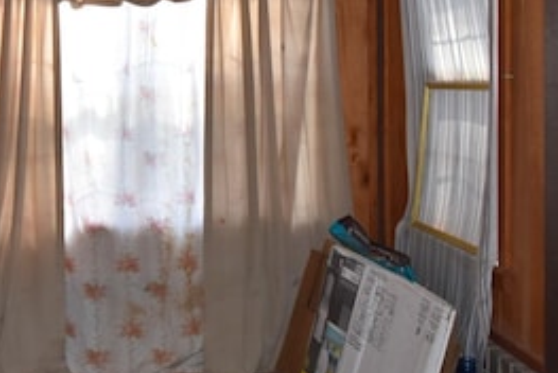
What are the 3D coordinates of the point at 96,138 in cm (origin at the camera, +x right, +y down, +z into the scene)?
(-83, -22, 411)

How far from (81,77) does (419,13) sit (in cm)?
151

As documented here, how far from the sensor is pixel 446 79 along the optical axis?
356 centimetres

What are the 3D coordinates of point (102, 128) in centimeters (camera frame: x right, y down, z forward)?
(-80, -27, 411)

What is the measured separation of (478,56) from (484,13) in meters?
0.16

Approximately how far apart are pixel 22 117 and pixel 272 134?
113cm

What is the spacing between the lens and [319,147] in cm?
424

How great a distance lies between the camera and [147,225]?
166 inches

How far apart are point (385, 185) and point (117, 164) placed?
4.12 ft

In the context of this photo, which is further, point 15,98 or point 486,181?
point 15,98

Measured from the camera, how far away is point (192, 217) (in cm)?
423

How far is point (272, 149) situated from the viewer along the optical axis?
4173 millimetres

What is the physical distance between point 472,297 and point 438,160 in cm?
62

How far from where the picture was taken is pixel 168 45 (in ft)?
13.5

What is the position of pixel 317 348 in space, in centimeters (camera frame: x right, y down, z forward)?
(15, 65, 382)

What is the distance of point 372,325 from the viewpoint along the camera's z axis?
3383 millimetres

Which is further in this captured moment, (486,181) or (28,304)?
(28,304)

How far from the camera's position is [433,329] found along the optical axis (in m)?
2.94

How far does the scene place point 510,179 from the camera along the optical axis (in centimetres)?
311

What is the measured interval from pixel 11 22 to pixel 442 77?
1.87 m

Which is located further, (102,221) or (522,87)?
(102,221)
